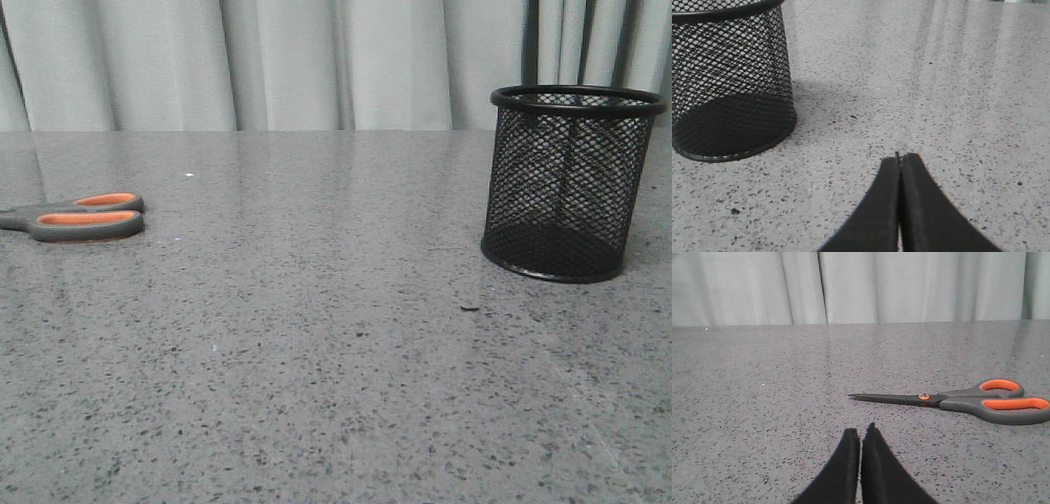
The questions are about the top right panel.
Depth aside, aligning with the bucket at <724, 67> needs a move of 3.9 in left and 0.4 in up.
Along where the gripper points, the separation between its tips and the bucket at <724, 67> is 3.8 in.
